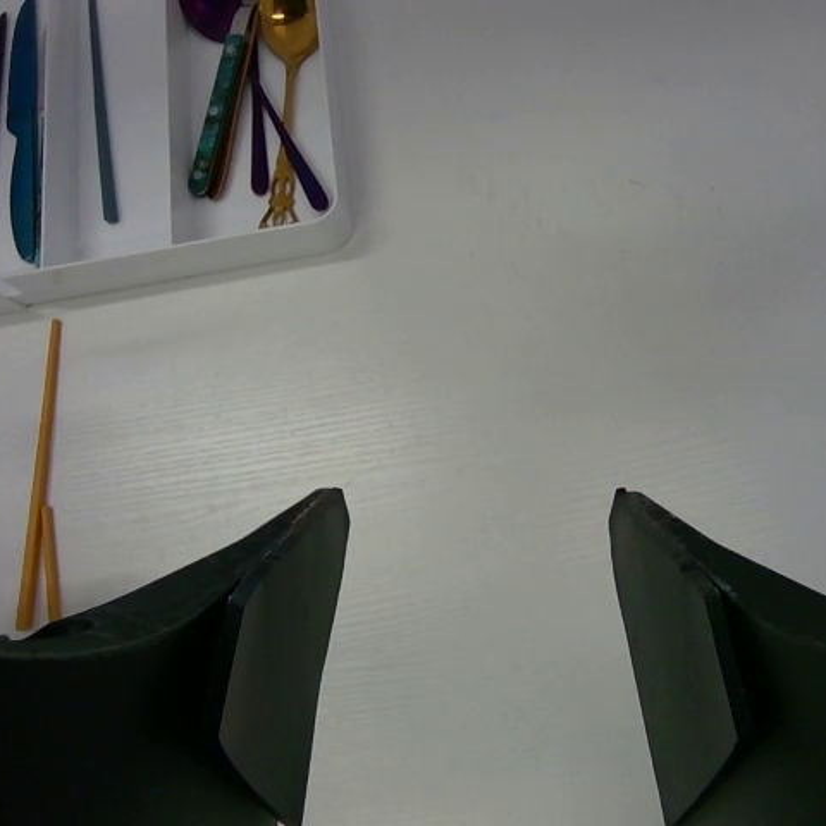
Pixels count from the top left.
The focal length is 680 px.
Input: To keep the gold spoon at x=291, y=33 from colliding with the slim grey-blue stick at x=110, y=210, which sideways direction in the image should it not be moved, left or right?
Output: Left.
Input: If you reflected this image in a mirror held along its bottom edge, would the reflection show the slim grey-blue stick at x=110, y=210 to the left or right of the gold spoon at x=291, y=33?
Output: Left.
